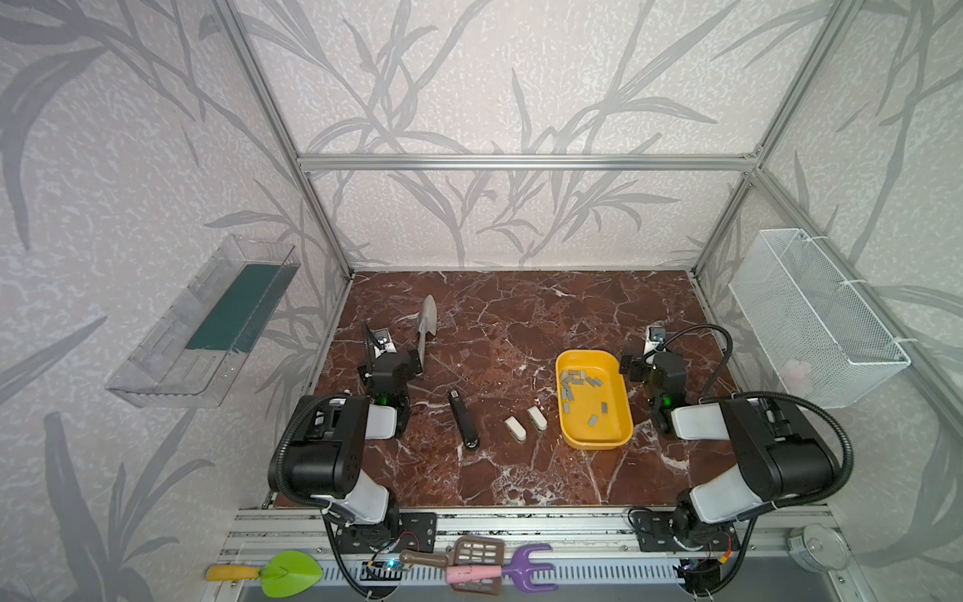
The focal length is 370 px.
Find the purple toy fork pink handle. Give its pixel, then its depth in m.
(521, 567), 0.699 m
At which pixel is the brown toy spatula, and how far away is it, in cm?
(468, 550), 73.9 cm
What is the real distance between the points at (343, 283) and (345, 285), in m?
0.012
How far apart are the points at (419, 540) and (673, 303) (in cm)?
94.3
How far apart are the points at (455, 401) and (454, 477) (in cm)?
16.9
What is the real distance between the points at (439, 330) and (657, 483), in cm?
67.5
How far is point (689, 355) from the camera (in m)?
1.039
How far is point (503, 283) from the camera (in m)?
1.204
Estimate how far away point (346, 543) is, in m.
0.738
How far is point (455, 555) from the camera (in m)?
0.721
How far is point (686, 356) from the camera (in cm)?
103.9
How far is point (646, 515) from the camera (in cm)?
77.4
